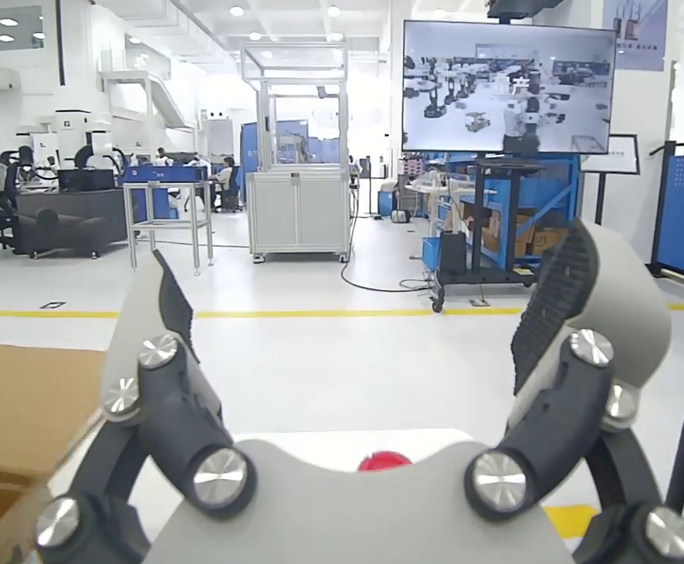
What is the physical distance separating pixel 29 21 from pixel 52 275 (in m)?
4.518

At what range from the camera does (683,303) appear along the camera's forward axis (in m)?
2.140

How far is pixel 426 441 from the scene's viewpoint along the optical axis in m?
0.461

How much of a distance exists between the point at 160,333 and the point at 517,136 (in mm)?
2579

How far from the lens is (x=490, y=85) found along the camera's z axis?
2.101 meters

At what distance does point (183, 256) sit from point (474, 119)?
10.435ft

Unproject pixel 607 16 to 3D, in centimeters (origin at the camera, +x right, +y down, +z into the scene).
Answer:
(202.6, -201.5, 230.2)

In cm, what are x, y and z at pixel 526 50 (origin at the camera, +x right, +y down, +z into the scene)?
(115.3, -145.7, 203.2)

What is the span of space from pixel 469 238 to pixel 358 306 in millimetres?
1168

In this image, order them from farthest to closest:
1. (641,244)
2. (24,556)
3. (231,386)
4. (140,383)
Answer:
1. (641,244)
2. (231,386)
3. (24,556)
4. (140,383)

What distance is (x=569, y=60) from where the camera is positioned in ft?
6.703

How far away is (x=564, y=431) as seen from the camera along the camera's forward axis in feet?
0.212

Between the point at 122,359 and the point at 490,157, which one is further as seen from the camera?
the point at 490,157

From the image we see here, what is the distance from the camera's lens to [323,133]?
147.57 inches

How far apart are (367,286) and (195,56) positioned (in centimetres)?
562.9

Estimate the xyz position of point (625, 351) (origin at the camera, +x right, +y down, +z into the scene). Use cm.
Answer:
(5.9, 1.5, 7.2)

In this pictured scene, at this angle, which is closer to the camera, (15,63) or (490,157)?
(490,157)

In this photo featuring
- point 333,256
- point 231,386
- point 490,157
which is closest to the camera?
point 231,386

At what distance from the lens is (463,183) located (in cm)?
285.2

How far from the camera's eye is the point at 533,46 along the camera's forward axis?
79.73 inches

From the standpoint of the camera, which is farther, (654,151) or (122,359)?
(654,151)

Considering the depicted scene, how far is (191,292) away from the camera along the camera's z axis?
117.14 inches

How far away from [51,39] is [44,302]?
4.767 metres
